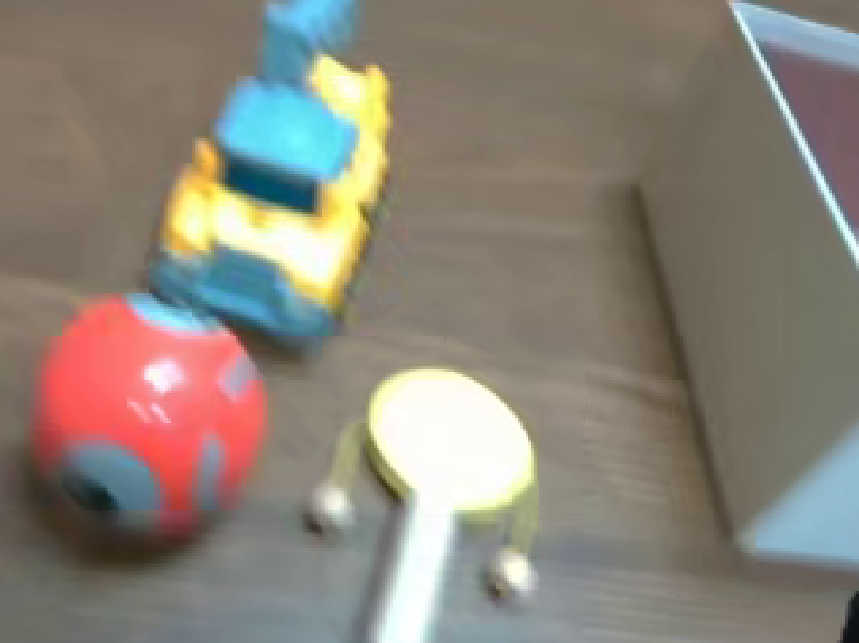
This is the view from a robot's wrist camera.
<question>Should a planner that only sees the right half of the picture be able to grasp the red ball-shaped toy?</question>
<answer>no</answer>
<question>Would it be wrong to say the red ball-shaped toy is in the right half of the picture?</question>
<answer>yes</answer>
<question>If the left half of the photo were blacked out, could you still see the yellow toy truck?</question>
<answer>no</answer>
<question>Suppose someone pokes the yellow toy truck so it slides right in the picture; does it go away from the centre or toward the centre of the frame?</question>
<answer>toward the centre</answer>
